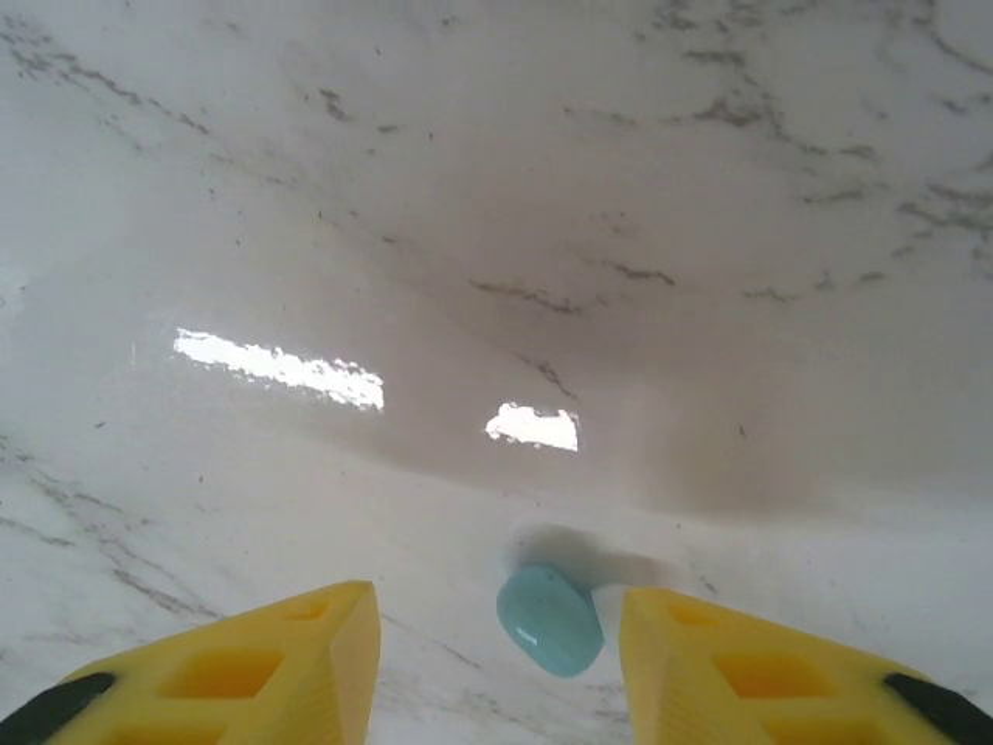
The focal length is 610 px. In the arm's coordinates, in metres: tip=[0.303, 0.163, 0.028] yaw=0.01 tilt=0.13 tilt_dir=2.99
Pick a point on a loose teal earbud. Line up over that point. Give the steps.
Loose teal earbud: pixel (548, 620)
Going straight down, the gripper lands at: (514, 525)
Gap right in the picture ≈ 0.007 m
Gap up in the picture ≈ -0.014 m
Picture right, in the arm's axes = (cos(yaw), sin(yaw)) = (cos(0.01), sin(0.01)) = (1.000, 0.010)
Picture up, in the arm's axes = (-sin(yaw), cos(yaw)) = (-0.010, 1.000)
Move = gap right × picture right + gap up × picture up = 0.007 × (1.000, 0.010) + (-0.014) × (-0.010, 1.000) = (0.007, -0.014) m
New position = tip + move = (0.303, 0.163) + (0.007, -0.014) = (0.310, 0.149) m
Distance to move = √(0.007² + (-0.014)²) = 0.016 m
Lined up before the move (within 0.02 m)? 0.016 < 0.02, so yes
